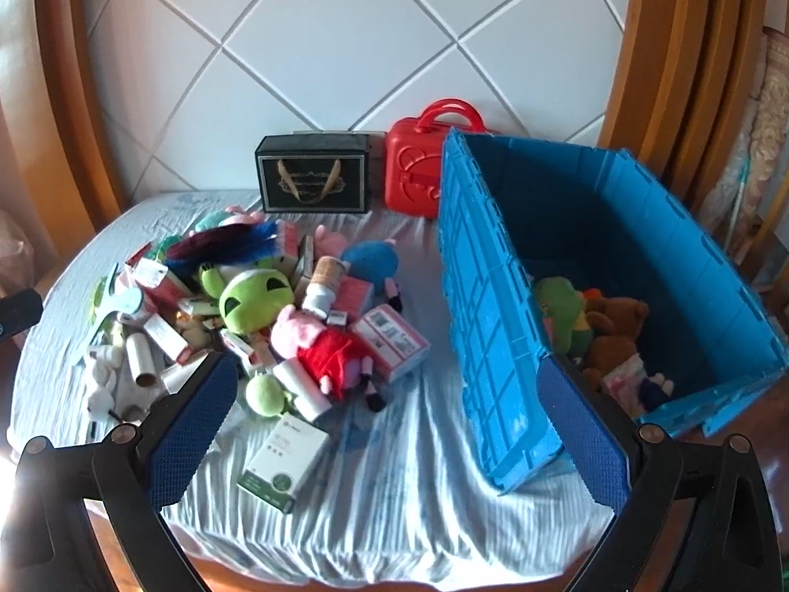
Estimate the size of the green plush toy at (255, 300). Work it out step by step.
Physical span ≈ 10.2 cm
Opposite edges: (243, 271), (267, 326)
Span in pixels = √((267 - 243)² + (326 - 271)²) = 60 px
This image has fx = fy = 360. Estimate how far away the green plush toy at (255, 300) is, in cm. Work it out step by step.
Distance = focal length × physical span / span in pixels = 360 × 10.2 / 60 = 61.2 cm
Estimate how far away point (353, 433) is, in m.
0.49
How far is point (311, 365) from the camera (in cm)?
51.5
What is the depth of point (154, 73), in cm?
77.5
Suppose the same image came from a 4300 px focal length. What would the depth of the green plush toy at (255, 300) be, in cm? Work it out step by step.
Distance = focal length × physical span / span in pixels = 4300 × 10.2 / 60 = 731.0 cm
